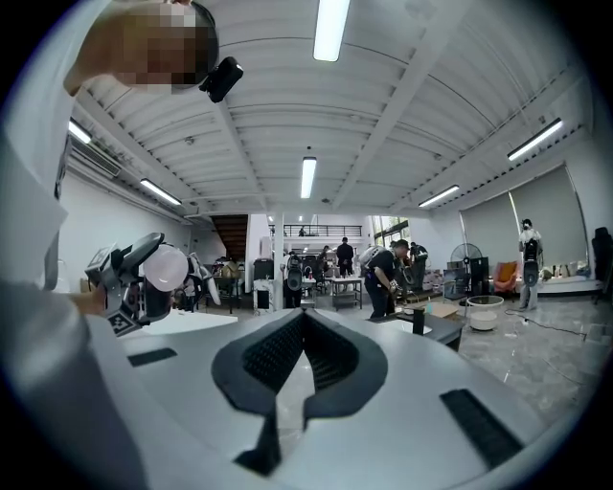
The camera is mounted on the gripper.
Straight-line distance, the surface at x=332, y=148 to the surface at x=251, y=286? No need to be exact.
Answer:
It comes to 3.8 m.
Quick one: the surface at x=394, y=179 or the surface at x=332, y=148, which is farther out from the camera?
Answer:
I'd go with the surface at x=394, y=179.
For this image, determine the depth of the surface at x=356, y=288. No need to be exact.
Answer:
The camera is 3.9 m from the surface at x=356, y=288.
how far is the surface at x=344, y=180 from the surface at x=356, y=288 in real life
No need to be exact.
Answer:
It's about 2.9 m.
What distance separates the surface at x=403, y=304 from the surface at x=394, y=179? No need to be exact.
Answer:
Around 3.1 m, point to point.
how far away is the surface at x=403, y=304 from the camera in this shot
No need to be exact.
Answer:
Looks like 3.1 m.
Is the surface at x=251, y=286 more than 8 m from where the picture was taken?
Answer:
No.
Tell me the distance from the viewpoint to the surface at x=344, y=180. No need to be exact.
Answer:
2.9 m or so.
